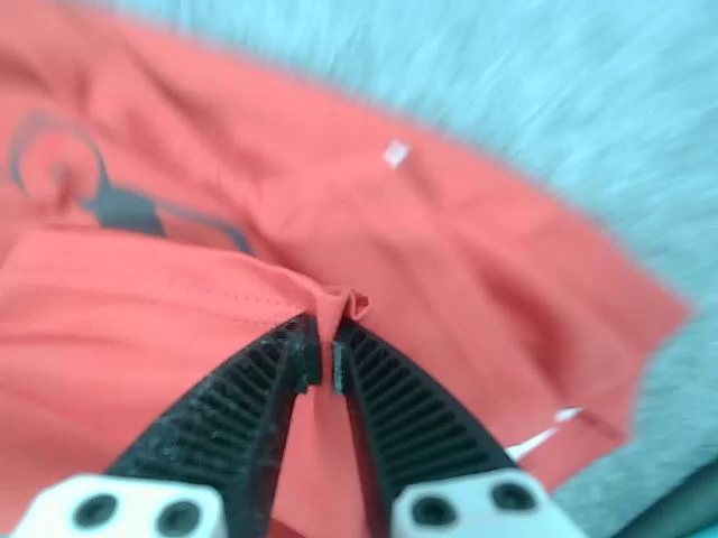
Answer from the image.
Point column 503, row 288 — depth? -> I'd estimate 155 mm.
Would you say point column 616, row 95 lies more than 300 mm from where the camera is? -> No
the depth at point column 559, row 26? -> Close to 141 mm.
